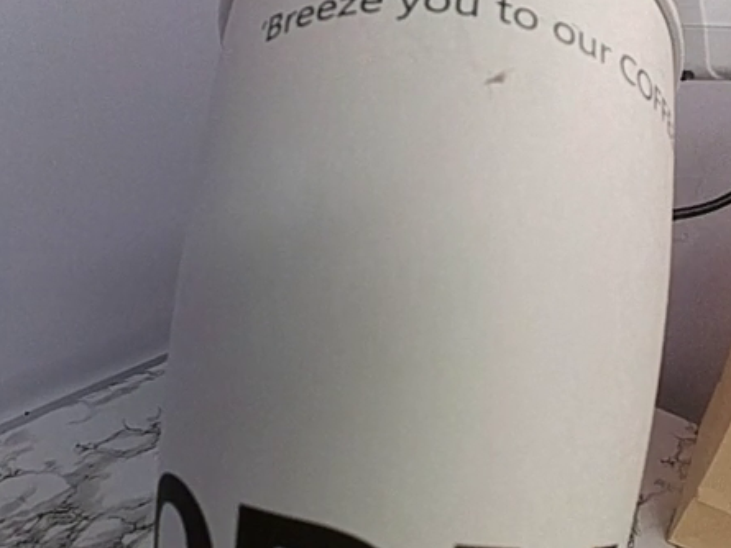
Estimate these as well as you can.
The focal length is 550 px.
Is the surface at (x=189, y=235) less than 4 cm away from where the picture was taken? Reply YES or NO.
NO

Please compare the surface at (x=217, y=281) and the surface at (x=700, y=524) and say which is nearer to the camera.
the surface at (x=217, y=281)

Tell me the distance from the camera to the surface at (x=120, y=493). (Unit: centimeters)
40.7 cm

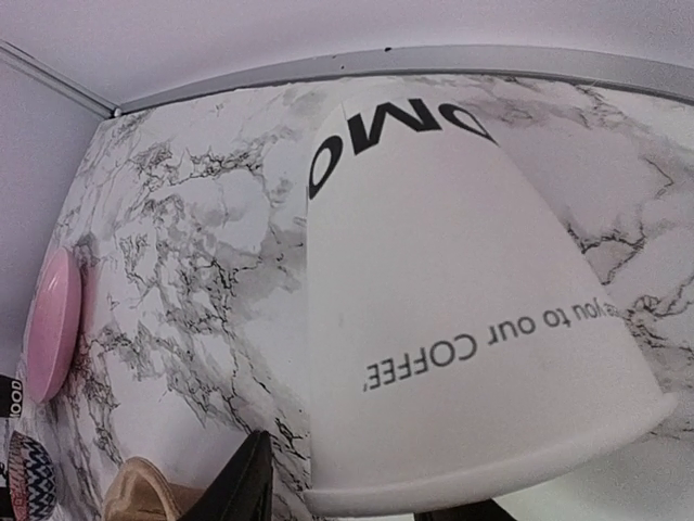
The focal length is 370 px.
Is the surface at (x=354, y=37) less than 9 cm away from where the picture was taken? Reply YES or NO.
NO

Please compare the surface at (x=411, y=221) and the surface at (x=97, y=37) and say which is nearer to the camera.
the surface at (x=411, y=221)

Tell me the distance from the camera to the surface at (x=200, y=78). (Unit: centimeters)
35.7 cm

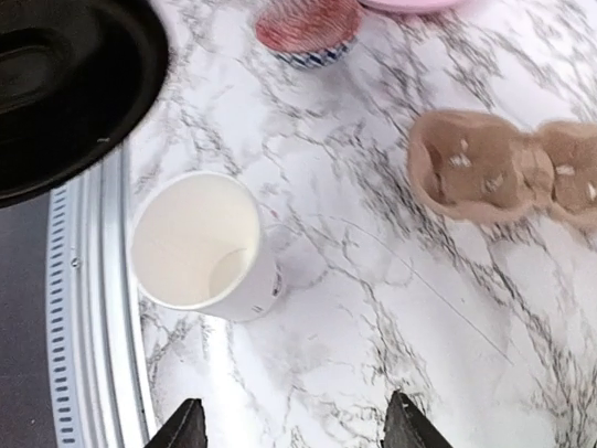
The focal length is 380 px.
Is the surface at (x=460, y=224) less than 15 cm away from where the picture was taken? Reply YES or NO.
NO

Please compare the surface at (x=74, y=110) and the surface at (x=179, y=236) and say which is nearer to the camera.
the surface at (x=74, y=110)

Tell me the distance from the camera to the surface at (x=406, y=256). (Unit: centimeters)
29.9 cm

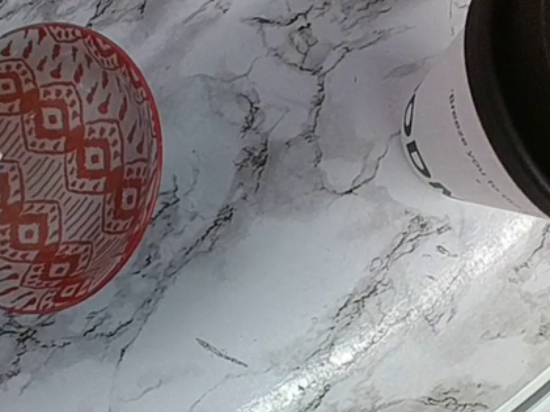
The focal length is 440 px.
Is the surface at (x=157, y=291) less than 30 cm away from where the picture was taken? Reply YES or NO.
YES

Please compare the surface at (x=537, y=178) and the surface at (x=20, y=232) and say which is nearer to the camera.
the surface at (x=537, y=178)

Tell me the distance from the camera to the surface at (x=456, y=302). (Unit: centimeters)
21.1 cm

